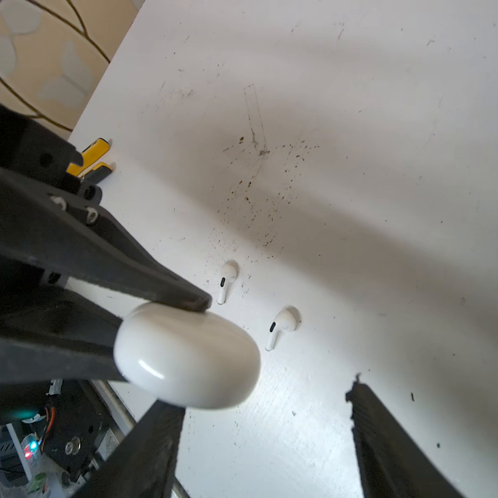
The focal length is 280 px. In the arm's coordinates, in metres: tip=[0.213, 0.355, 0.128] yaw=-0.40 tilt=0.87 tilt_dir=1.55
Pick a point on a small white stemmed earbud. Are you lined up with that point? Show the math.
Small white stemmed earbud: at (230, 268)
Spot straight below the gripper: (263, 401)
Offset right in the image ≈ -0.079 m
Offset up in the image ≈ 0.074 m
Image right, in the arm's axes = (cos(yaw), sin(yaw)) = (cos(-0.40), sin(-0.40)) = (0.921, -0.389)
Image up, in the arm's axes = (-sin(yaw), cos(yaw)) = (0.389, 0.921)
Move = offset right * image right + offset up * image up = -0.079 * (0.921, -0.389) + 0.074 * (0.389, 0.921) = (-0.044, 0.099) m
Target = tip + move = (0.213, 0.355) + (-0.044, 0.099) = (0.169, 0.454) m
Length of the move = sqrt((-0.044)^2 + 0.099^2) = 0.108 m
Lined up (within 0.02 m)? 0.108 >= 0.02, so no
